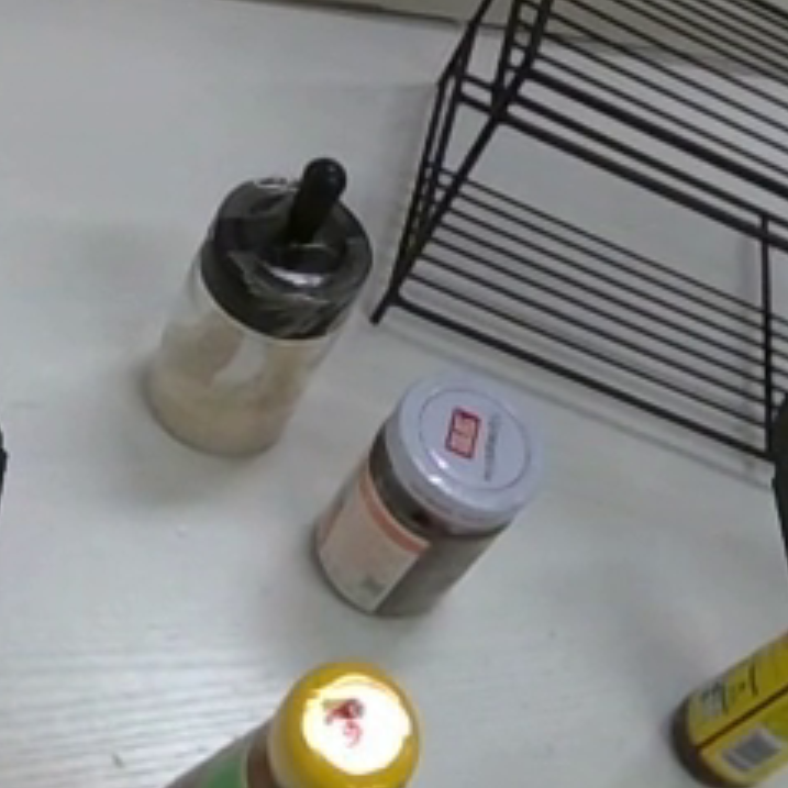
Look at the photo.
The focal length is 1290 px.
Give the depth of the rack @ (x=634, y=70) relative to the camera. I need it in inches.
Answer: 33.5 inches
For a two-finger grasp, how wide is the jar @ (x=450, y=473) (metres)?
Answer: 0.056 metres
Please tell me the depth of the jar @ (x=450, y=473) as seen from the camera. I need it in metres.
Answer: 0.463 metres
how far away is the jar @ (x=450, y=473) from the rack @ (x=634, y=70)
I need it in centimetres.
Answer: 45.6 centimetres
